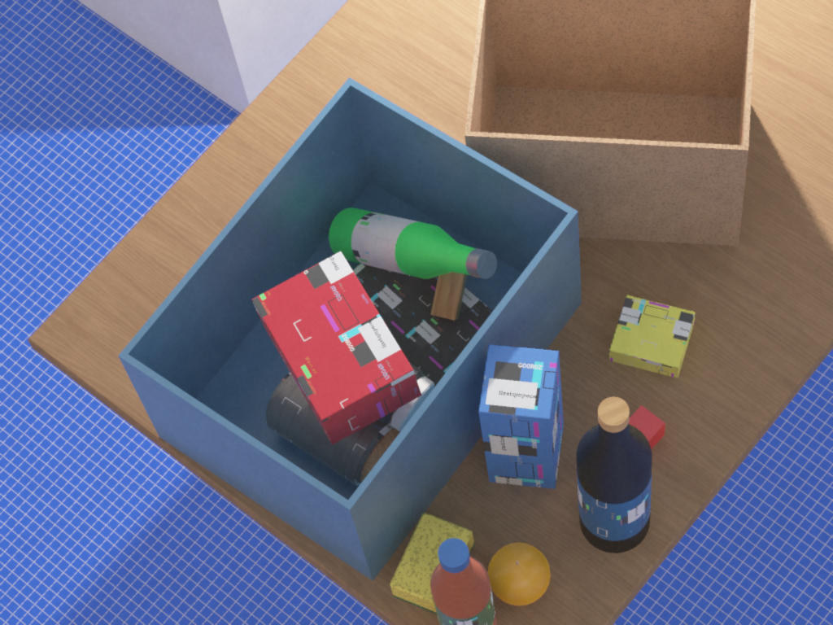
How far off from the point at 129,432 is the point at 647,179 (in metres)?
1.21

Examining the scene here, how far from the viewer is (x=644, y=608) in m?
3.11

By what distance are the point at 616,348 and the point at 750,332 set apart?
0.16 meters

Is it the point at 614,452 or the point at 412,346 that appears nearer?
the point at 614,452

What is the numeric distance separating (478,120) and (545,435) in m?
0.38

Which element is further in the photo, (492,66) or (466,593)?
(492,66)

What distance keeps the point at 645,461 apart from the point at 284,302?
413mm

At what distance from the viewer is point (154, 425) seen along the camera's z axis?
2.40 meters

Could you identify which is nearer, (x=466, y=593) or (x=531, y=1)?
(x=466, y=593)

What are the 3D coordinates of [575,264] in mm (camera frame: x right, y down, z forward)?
(173, -52, 2361)

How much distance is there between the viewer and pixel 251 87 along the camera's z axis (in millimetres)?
3434

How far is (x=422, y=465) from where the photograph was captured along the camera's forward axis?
2272 millimetres

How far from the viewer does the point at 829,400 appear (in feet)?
10.57

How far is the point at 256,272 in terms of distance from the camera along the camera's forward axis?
2.40 meters

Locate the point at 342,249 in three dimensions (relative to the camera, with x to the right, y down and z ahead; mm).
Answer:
(-84, -71, 2457)

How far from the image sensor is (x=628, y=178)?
236.1 cm

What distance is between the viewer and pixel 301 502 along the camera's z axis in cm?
225.1
